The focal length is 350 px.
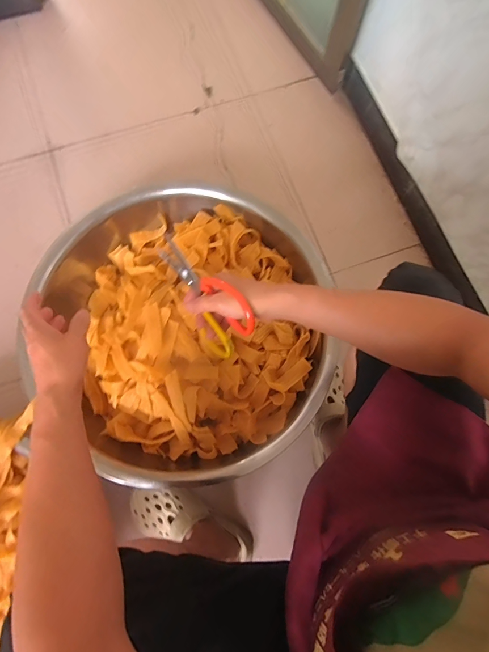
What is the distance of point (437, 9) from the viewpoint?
638mm

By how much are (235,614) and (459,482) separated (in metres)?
0.334

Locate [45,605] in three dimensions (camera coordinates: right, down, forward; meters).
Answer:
(-0.150, 0.211, 0.264)

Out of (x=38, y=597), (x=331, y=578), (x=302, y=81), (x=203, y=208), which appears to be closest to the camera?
(x=38, y=597)

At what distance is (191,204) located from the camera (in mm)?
817

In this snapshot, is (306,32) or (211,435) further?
(306,32)

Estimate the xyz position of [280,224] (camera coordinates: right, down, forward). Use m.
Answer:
(0.077, -0.218, 0.750)

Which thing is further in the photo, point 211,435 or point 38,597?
point 211,435

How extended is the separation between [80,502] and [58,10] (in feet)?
4.905

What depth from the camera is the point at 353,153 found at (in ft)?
3.156

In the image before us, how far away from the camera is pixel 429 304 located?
39.2 cm

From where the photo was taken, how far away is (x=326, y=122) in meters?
0.989

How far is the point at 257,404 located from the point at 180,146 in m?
0.737

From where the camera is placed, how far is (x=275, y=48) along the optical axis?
3.489ft

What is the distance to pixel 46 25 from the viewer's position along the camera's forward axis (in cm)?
110.7

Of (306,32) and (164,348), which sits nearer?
(164,348)

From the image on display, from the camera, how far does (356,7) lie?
86.5cm

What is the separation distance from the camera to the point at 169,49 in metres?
1.076

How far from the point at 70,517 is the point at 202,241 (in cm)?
57.4

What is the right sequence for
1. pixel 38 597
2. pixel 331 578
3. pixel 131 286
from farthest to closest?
pixel 131 286 → pixel 331 578 → pixel 38 597

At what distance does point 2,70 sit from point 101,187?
0.517 metres

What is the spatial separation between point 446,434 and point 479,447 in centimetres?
3.8

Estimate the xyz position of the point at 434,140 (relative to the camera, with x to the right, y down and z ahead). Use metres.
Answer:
(0.421, -0.411, 0.776)
